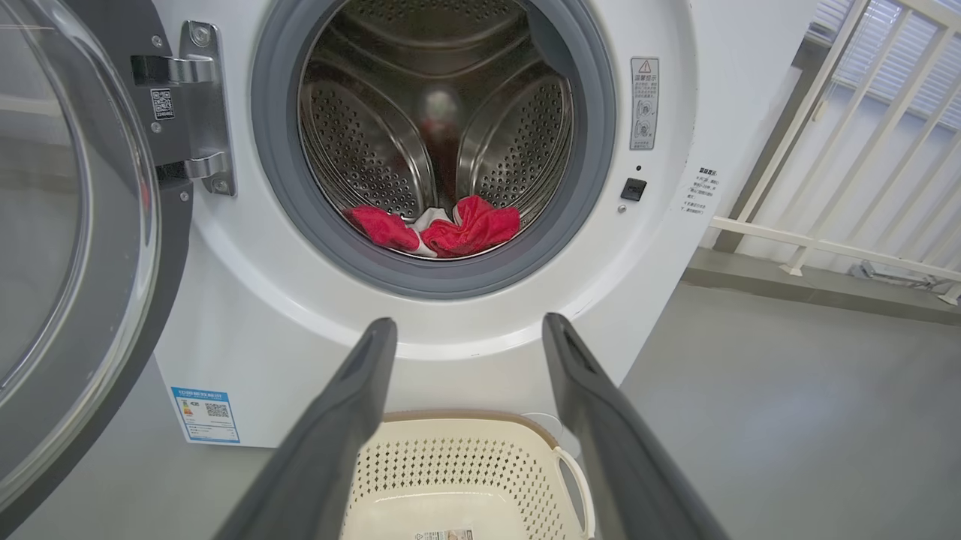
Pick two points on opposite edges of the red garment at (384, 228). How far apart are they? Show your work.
Real size ≈ 9.0 cm
Edge pixels: (345, 213), (419, 242)
Size in pixels = √((419 - 345)² + (242 - 213)²) = 79 px
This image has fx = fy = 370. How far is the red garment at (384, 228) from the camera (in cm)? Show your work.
Depth = focal length × real size / size in pixels = 370 × 9.0 / 79 = 42.2 cm
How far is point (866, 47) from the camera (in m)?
1.006
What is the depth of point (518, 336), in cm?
43.6
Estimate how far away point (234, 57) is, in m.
0.278
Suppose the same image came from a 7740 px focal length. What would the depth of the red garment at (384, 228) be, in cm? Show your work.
Depth = focal length × real size / size in pixels = 7740 × 9.0 / 79 = 881.8 cm
